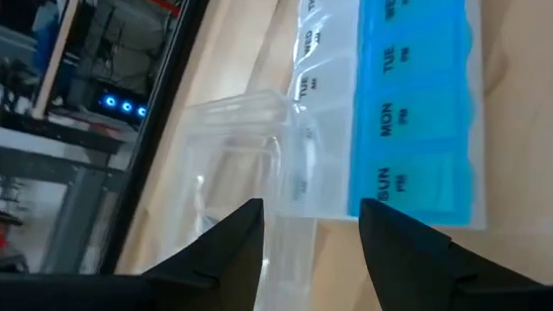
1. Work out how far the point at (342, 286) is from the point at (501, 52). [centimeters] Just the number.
13.0
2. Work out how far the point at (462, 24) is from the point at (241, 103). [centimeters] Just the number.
18.0
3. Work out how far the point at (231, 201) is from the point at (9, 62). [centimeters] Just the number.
355.6
